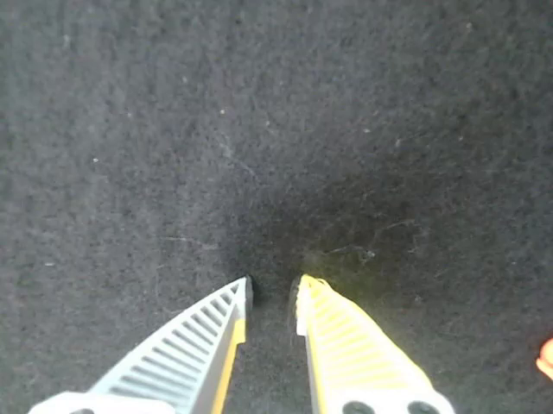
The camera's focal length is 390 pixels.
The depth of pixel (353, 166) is 11.8 cm.
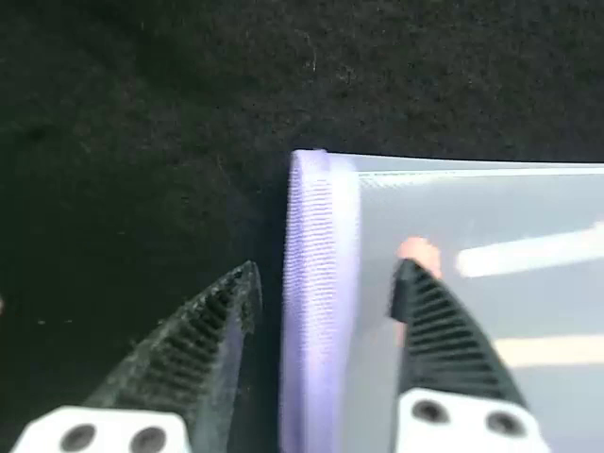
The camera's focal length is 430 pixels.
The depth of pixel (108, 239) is 15.3 cm.
